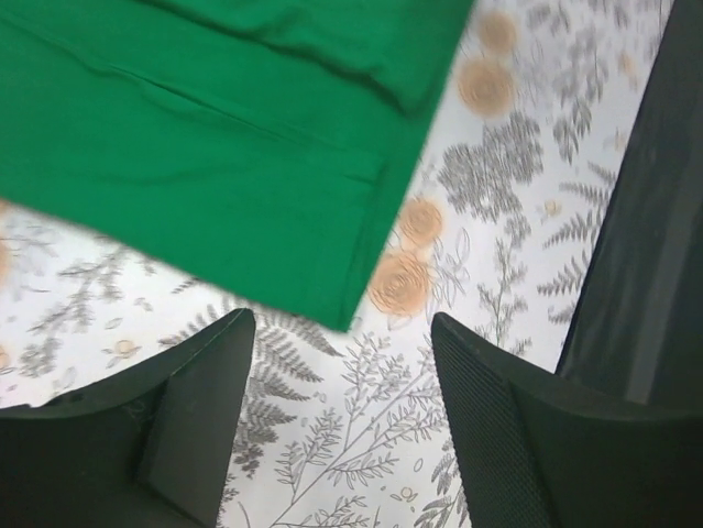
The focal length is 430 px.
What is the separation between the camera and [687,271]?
0.295 m

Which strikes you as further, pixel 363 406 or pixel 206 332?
pixel 363 406

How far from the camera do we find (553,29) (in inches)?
12.04

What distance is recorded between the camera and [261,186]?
0.251m

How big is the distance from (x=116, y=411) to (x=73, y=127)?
235 mm

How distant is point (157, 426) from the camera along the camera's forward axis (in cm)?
7.5

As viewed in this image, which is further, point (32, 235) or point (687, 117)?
point (687, 117)

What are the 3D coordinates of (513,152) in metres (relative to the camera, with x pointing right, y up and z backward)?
(0.107, 0.074, -0.287)

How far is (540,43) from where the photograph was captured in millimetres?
302

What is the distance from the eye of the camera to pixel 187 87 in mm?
250

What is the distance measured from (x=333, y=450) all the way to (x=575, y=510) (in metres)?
0.198

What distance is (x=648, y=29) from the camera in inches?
12.55

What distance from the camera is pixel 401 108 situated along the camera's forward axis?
273 mm

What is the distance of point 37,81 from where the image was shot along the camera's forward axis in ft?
0.783

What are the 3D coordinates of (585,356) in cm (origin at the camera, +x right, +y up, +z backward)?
(14.9, -5.9, -27.4)

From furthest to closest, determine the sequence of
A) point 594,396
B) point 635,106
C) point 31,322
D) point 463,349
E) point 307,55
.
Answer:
point 635,106
point 307,55
point 31,322
point 463,349
point 594,396

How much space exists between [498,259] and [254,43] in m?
0.202

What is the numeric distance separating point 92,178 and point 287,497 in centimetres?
20.6

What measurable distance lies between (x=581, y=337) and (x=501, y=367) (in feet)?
0.708

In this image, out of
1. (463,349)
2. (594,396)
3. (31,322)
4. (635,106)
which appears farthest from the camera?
(635,106)

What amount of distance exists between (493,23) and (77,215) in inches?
11.50

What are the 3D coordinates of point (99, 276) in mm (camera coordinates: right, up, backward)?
(-140, -7, -235)

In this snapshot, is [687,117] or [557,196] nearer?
[557,196]
